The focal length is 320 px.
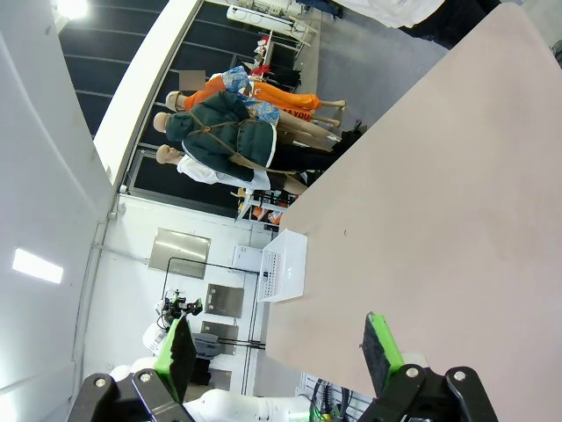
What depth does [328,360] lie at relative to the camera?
0.697m

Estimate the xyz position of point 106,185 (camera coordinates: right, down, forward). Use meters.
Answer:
(-2.325, -0.506, 3.719)

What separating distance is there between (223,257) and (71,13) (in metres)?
4.691

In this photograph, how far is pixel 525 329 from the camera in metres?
0.271

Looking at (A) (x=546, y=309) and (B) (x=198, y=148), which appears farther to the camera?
(B) (x=198, y=148)

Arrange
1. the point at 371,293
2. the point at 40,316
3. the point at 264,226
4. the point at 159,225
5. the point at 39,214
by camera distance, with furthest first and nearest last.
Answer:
the point at 264,226 → the point at 159,225 → the point at 40,316 → the point at 39,214 → the point at 371,293

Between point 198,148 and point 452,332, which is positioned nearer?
point 452,332

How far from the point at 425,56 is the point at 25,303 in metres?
3.794

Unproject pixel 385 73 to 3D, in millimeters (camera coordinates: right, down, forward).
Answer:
(870, -1284, 2419)

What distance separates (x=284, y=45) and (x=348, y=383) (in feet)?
20.582

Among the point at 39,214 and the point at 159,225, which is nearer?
the point at 39,214

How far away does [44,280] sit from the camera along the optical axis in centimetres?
242.6

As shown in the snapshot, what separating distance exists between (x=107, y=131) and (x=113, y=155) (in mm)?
381

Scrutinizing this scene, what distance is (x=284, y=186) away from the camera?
108.01 inches

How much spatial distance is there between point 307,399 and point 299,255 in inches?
20.25

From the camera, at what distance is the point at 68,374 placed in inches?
119.37

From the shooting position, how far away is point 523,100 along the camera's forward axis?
0.317m

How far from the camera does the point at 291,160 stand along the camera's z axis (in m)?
2.306

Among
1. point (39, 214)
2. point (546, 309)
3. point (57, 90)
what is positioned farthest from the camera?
point (39, 214)

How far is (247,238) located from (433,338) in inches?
165.74

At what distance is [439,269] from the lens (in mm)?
440

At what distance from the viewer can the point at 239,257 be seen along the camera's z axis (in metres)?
4.358

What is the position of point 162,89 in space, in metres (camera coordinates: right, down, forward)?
(-1.944, -2.165, 4.563)
